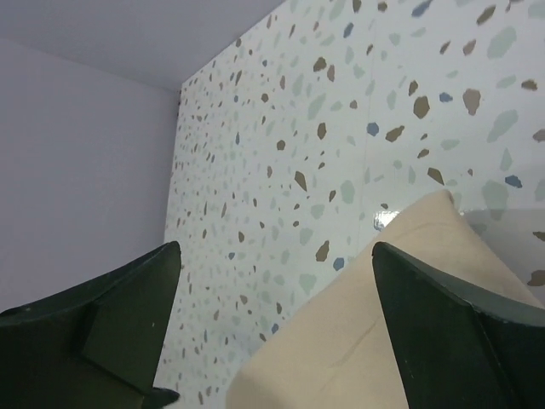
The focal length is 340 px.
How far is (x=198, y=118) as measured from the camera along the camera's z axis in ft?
2.23

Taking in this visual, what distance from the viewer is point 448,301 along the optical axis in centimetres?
8.4

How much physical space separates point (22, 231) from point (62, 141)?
207 millimetres

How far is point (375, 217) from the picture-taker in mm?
302

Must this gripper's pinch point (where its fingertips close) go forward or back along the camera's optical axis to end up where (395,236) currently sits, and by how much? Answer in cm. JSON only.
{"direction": "forward", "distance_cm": 5.3}

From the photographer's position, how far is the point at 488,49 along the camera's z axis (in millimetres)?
237

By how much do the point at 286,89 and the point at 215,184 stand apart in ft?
0.72

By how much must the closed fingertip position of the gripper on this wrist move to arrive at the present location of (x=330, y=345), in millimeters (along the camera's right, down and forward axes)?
(37, 77, 84)

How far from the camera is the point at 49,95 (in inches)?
28.12

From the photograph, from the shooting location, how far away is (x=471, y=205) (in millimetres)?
236

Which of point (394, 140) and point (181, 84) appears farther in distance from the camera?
point (181, 84)

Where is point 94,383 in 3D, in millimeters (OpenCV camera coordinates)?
(-45, 42, 80)

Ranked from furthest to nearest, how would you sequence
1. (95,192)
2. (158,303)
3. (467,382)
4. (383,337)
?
(95,192) > (383,337) > (158,303) > (467,382)

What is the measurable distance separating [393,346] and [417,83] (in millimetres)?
234

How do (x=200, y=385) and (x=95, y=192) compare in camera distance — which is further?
(x=95, y=192)

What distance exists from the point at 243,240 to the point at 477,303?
1.376 ft

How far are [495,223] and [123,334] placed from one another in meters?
0.23

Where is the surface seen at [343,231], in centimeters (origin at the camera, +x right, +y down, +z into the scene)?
(6.3, 2.1, 33.1)

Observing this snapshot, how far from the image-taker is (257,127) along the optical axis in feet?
1.60

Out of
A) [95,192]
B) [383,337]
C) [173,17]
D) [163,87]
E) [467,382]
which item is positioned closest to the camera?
[467,382]

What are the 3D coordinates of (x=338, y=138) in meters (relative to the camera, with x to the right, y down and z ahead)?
(0.062, -0.075, 0.350)

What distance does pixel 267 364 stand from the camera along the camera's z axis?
29.6cm

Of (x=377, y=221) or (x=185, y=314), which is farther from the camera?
(x=185, y=314)

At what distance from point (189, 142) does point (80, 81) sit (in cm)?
29.9

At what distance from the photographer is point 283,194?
41.7cm

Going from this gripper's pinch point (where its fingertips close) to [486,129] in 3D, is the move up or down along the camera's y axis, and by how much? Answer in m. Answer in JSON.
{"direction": "up", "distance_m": 0.074}

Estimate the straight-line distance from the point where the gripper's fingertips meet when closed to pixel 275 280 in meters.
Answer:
0.27
